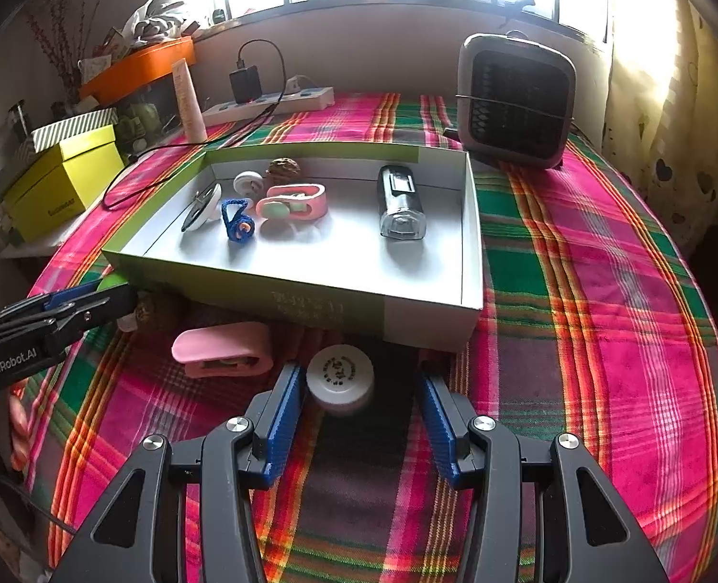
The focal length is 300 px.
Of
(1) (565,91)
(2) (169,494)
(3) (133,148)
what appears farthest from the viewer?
(3) (133,148)

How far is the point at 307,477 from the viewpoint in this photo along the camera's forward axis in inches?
3.94

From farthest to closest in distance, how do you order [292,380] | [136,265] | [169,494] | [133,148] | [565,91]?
[133,148], [565,91], [136,265], [292,380], [169,494]

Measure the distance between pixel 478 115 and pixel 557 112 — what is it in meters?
0.08

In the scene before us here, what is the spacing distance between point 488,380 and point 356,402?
63mm

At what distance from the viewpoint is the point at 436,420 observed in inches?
3.35

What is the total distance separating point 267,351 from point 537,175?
0.29 metres

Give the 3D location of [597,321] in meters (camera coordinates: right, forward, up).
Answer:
(0.143, 0.133, -0.018)

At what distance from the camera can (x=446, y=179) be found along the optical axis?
0.21 meters

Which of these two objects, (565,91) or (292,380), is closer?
(292,380)

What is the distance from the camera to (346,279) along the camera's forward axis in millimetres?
163

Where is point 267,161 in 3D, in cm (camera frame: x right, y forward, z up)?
(-8.1, 23.5, 11.6)

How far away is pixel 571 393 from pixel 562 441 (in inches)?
2.63

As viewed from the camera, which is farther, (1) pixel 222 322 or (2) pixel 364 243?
(2) pixel 364 243

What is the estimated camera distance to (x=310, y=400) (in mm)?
122

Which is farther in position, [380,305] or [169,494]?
[380,305]

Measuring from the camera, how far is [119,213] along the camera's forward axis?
261 mm

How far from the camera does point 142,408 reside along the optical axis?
11.8 cm

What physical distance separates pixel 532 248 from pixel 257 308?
0.17m

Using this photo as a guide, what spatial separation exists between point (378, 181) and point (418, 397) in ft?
0.51

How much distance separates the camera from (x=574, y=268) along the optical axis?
16.0 centimetres

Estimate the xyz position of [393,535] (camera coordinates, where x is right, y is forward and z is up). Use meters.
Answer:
(0.013, 0.083, -0.093)

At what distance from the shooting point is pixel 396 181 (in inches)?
7.32
